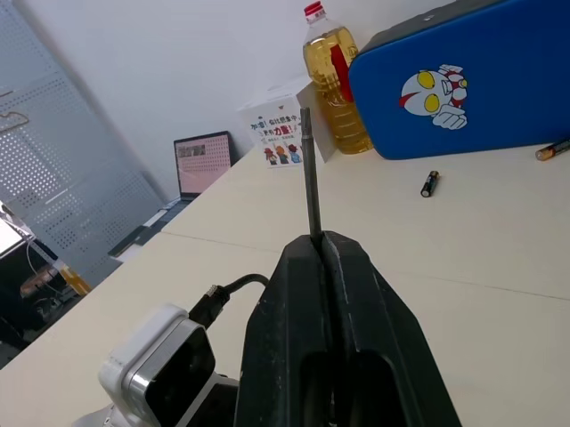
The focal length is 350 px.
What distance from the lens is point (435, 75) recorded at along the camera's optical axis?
0.471m

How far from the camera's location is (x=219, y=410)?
19.1 centimetres

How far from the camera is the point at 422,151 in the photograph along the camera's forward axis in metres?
0.542

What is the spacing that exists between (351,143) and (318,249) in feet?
1.951

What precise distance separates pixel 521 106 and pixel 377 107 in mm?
188

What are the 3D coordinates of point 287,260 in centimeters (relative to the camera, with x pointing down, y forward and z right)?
(1.1, 7.9, 0.1)

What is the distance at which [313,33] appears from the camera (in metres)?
0.605

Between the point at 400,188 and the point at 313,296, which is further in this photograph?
the point at 400,188

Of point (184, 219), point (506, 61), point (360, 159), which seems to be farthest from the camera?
point (184, 219)

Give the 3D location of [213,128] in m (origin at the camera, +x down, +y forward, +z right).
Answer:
(-0.255, 1.067, -0.209)

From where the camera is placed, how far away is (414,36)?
0.460 meters

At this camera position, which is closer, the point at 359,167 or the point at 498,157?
the point at 498,157

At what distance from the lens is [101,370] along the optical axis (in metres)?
0.171

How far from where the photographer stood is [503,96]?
444 mm

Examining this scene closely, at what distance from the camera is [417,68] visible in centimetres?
47.9

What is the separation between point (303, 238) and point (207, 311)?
0.145m

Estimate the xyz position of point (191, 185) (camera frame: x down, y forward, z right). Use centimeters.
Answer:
(-9.2, 120.9, -31.0)

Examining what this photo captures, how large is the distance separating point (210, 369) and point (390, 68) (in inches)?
18.28

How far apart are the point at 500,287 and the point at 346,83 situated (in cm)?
41.1

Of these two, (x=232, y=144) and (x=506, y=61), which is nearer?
(x=506, y=61)

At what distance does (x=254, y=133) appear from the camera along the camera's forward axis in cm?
76.2

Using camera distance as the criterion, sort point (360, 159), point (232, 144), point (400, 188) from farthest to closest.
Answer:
1. point (232, 144)
2. point (360, 159)
3. point (400, 188)
